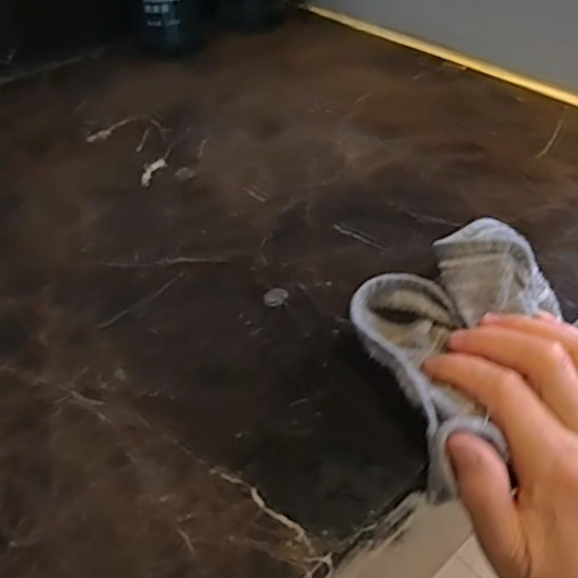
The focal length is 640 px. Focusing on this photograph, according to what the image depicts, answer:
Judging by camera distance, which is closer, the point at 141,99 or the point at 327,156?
the point at 327,156

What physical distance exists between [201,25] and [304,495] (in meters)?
0.473

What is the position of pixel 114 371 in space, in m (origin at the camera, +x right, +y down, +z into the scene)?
(-0.079, 0.036, 0.305)

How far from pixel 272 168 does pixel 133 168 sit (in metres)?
0.093

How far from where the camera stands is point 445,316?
0.305 metres

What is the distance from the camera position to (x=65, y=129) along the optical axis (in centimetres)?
47.5

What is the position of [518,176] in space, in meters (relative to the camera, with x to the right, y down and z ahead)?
(0.149, -0.073, 0.403)

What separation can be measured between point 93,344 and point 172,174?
0.151 m

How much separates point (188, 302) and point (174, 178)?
11.9cm

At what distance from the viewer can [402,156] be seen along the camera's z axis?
0.428 metres

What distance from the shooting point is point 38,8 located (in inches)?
20.84

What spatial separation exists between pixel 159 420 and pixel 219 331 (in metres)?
0.055

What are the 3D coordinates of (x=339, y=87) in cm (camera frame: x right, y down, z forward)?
(4.1, -16.4, 50.3)

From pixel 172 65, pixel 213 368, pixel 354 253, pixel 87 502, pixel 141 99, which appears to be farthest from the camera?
pixel 172 65

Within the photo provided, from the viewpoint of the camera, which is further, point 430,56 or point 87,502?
point 430,56

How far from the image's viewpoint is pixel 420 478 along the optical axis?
0.264m

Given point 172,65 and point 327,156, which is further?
point 172,65

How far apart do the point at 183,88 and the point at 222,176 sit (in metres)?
0.142

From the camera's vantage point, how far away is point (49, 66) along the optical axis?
1.810 feet

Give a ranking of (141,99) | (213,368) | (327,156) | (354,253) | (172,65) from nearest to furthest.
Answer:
(213,368), (354,253), (327,156), (141,99), (172,65)

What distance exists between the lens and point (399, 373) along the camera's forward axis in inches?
10.56

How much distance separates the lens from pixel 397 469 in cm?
26.3

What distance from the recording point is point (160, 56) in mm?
572
